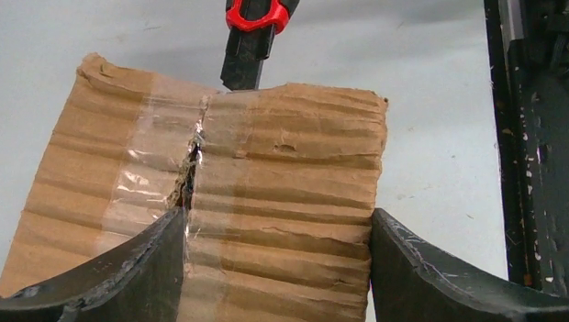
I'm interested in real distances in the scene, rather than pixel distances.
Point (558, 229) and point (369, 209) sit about 9.8 inches from each other.
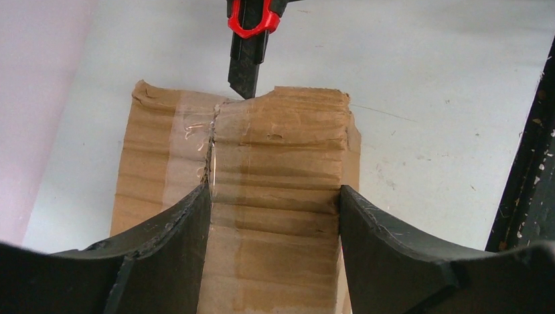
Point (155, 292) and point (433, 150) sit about 12.1 inches from each other.
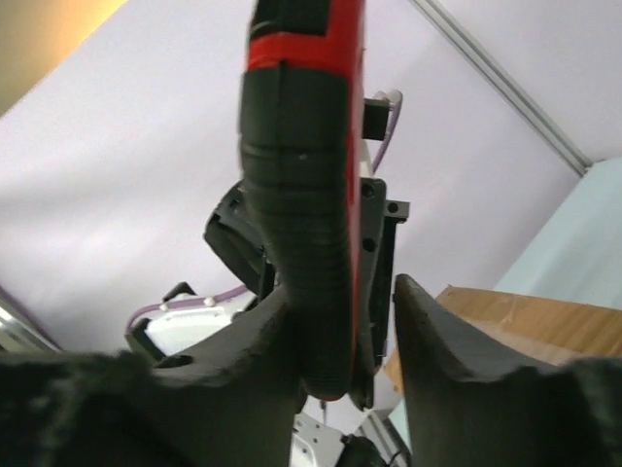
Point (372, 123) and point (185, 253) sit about 26.3 inches from each other.
